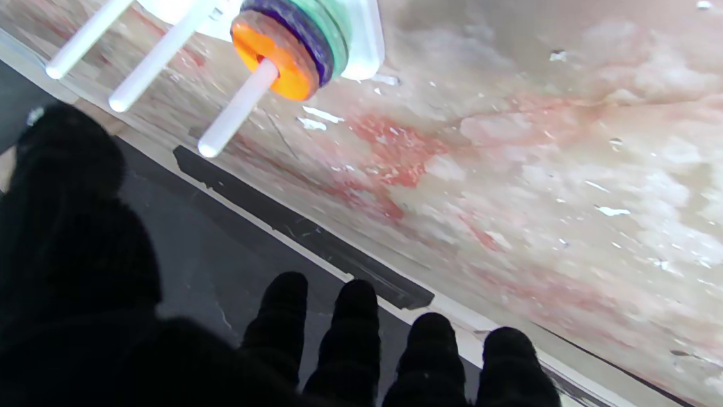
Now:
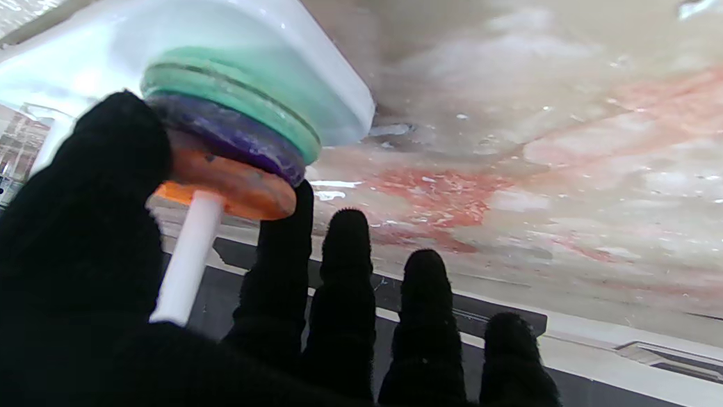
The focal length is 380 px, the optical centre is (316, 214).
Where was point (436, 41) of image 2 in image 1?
[435, 26]
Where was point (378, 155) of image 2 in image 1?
[367, 98]
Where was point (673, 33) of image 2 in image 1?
[546, 67]
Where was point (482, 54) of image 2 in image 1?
[456, 44]
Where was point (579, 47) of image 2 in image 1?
[504, 59]
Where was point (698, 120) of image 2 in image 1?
[553, 130]
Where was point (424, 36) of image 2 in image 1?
[429, 20]
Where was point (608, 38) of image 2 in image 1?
[518, 59]
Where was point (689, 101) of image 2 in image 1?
[550, 115]
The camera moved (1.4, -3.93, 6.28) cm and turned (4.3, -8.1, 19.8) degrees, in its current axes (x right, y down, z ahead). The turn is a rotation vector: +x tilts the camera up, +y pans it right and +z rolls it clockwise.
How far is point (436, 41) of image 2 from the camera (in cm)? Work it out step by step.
Same point in image 1: (435, 26)
Lens distortion: small
Without the rotation = (435, 26) rotated by (-4.3, 8.1, -19.8) degrees = (422, 15)
Parallax in y = 15 - 41 = -26 px
Pixels from centre = 15 - 214 = -199 px
Depth = (focal length * move down - pixels from centre * move ahead) / parallax = (380 * (-3.93) - (-199) * 6.28) / (-26) = (-1493.4 - (-1249.72)) / (-26) = -243.68 / (-26) = 9.4 cm
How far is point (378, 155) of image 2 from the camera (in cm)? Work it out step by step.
Same point in image 1: (367, 98)
Lens distortion: small
Without the rotation = (367, 98) rotated by (-4.3, 8.1, -19.8) degrees = (382, 106)
Parallax in y = 106 - 155 = -49 px
Pixels from centre = 106 - 214 = -108 px
Depth = (focal length * move down - pixels from centre * move ahead) / parallax = (380 * (-3.93) - (-108) * 6.28) / (-49) = (-1493.4 - (-678.24)) / (-49) = -815.16 / (-49) = 16.6 cm
